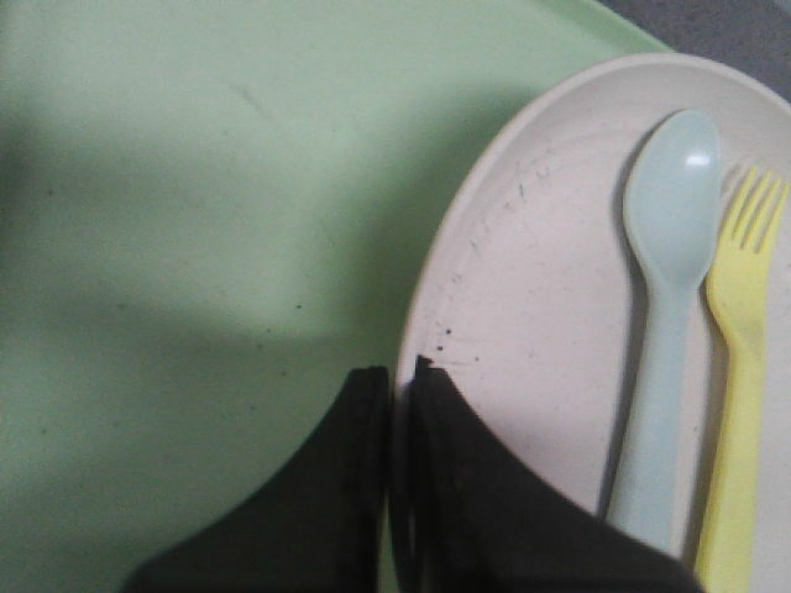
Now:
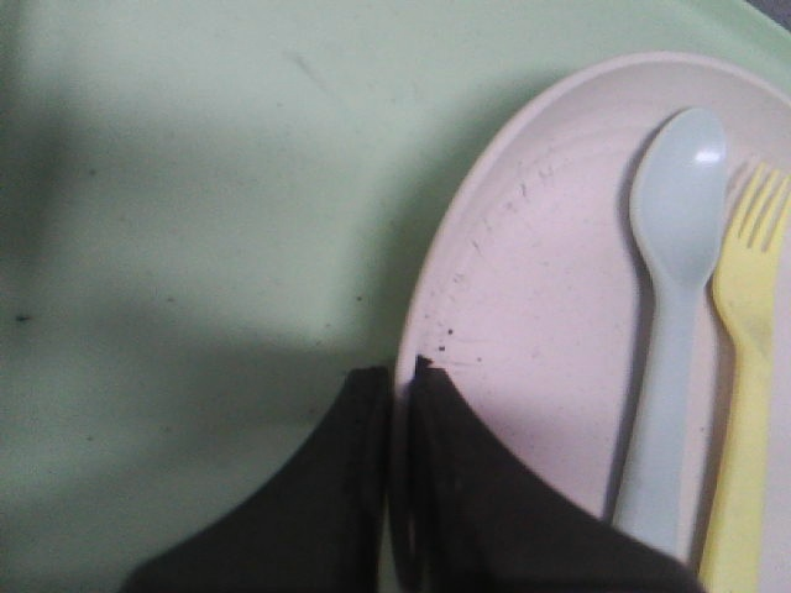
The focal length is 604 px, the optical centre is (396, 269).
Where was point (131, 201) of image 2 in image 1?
[88, 218]
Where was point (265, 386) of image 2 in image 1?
[210, 384]
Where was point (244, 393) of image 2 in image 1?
[190, 391]
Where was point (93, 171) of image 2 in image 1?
[53, 191]
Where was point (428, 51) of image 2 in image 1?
[366, 84]
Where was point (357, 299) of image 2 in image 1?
[299, 307]
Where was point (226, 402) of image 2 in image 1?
[174, 398]
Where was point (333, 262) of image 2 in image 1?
[276, 273]
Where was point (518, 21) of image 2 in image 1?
[451, 58]
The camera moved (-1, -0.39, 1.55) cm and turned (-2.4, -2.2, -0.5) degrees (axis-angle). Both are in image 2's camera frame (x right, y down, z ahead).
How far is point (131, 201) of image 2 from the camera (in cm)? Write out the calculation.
In image 1: (88, 218)
Lens distortion: small
Corrected for the turn = (88, 218) rotated by (2.4, 2.2, 0.5) degrees = (116, 191)
Shift in x = 116 - 131 = -15 px
Pixels from centre = 116 - 396 = -280 px
Depth = (focal length · move right - pixels from centre · move ahead) / shift = (604 · (-1) - (-280) · 1.55) / (-15) = (-604 - (-434)) / (-15) = -170 / (-15) = 11.3 cm
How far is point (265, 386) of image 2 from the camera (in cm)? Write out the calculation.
In image 1: (210, 384)
Lens distortion: small
Corrected for the turn = (210, 384) rotated by (2.4, 2.2, 0.5) degrees = (235, 355)
Shift in y = 355 - 386 = -31 px
Pixels from centre = 355 - 269 = 86 px
Depth = (focal length · move down - pixels from centre · move ahead) / shift = (604 · (-0.39) - 86 · 1.55) / (-31) = (-235.56 - 133.3) / (-31) = -368.86 / (-31) = 11.9 cm
